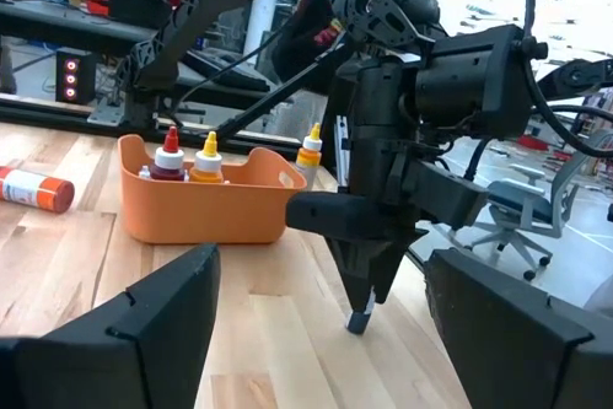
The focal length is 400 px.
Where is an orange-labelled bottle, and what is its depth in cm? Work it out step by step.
Pixel: (15, 186)
Edges: (11, 200), (18, 170)
Size in pixels = sqrt((18 - 11)^2 + (200 - 170)^2) = 31 px
True size ≈ 3.3 cm
Depth = focal length * true size / size in pixels = 400 * 3.3 / 31 = 42.6 cm
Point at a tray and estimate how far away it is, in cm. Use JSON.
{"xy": [177, 211], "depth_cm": 41.6}
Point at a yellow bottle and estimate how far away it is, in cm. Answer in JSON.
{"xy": [206, 170], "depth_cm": 44.6}
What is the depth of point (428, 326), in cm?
41.7
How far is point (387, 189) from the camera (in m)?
0.289
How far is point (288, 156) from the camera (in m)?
0.818
